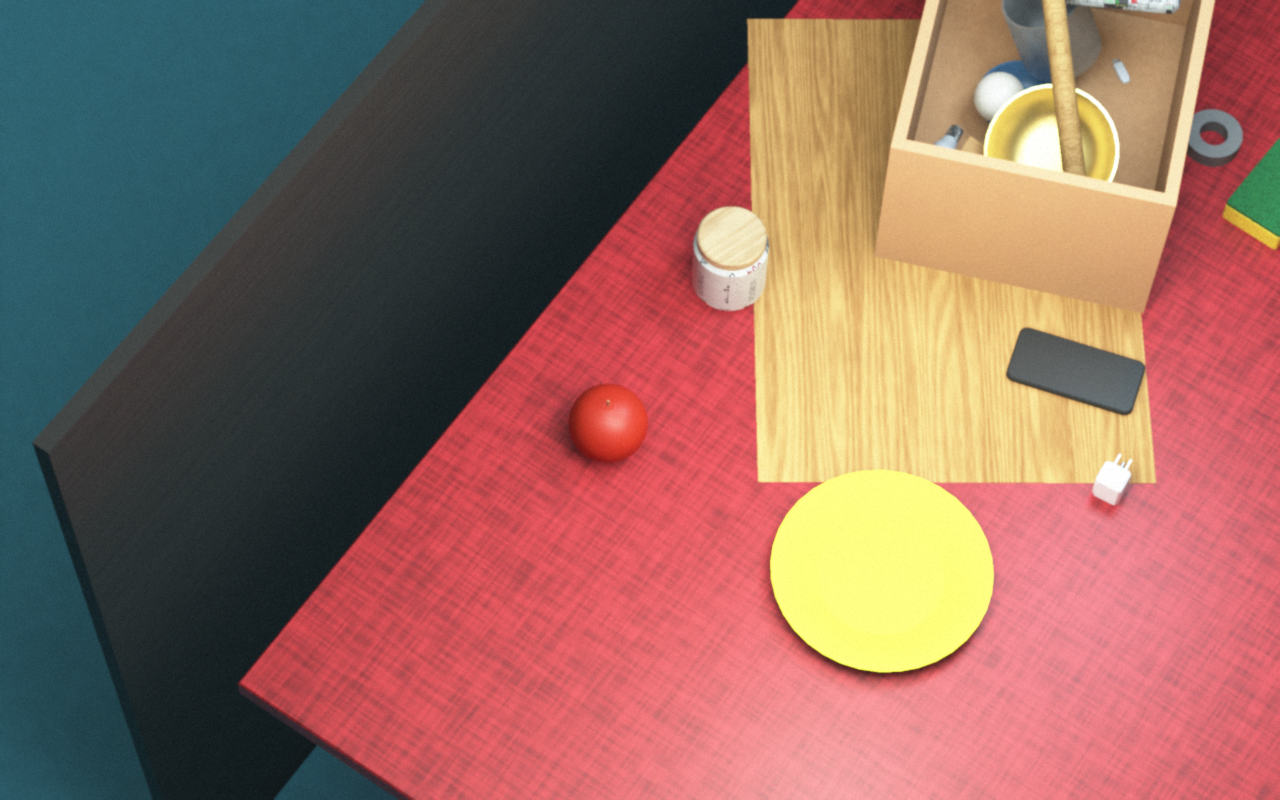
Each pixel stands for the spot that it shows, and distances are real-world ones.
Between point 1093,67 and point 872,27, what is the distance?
25.6 centimetres

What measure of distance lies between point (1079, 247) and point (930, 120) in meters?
0.29

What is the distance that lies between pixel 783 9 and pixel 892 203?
91.3 cm

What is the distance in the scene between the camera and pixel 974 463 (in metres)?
3.37

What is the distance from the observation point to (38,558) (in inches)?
169.78

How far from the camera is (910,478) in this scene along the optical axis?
333.3cm

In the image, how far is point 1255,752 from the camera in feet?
10.54

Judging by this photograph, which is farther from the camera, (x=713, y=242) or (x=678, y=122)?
(x=678, y=122)

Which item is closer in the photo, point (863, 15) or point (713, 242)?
point (713, 242)

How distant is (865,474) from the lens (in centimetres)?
333.5

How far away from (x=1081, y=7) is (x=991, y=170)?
0.30m

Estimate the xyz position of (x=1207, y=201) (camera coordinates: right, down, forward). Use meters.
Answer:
(0.632, -0.221, 3.527)

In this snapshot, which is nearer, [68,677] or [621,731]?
[621,731]

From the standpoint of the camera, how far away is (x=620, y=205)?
408.3 centimetres

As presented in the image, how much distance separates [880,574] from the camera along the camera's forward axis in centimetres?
329.9

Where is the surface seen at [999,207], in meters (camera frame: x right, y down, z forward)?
(0.380, -0.203, 3.343)

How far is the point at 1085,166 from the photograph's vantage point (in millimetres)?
3455

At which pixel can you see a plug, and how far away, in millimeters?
(1121, 71), 3595 millimeters
